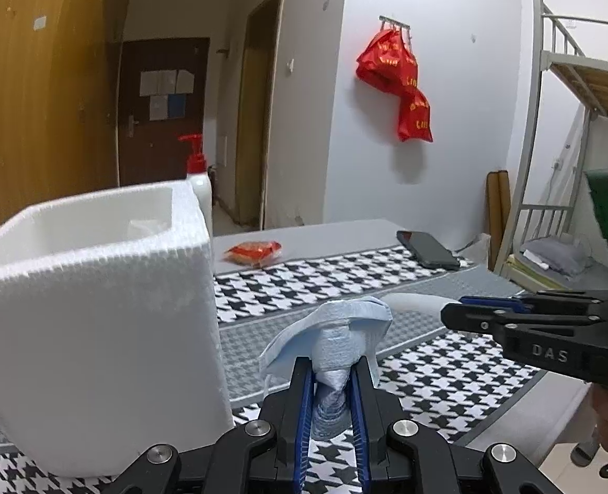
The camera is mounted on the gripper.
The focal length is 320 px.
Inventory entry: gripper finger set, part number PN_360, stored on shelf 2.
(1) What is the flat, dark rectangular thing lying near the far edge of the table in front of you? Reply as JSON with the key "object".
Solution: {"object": "phone"}
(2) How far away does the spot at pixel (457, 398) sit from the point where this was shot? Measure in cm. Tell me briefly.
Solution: 24.9 cm.
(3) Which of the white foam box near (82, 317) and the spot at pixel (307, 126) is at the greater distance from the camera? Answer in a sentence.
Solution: The spot at pixel (307, 126) is farther.
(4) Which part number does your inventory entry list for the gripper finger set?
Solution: The gripper finger set is listed under part number PN_360.
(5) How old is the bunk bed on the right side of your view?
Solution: Can't tell from the photo.
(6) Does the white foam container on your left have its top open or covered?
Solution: Its top is open.
